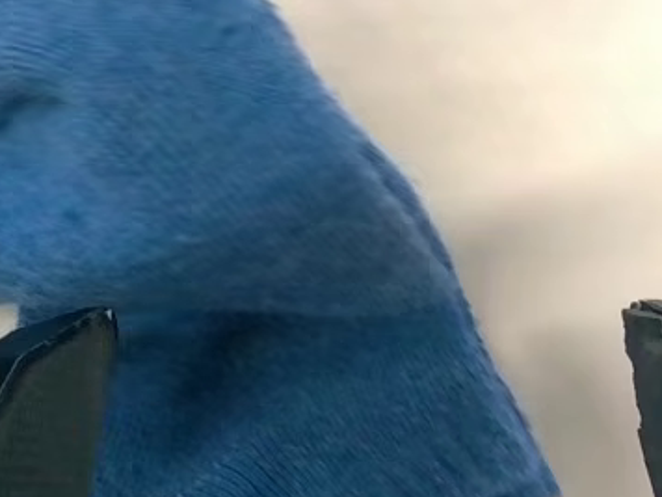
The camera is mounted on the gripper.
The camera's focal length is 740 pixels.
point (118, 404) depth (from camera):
10.8 cm
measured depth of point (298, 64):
9.3 cm
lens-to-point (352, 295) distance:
10.4 cm
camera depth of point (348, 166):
9.5 cm
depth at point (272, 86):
9.1 cm
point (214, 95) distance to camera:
8.9 cm
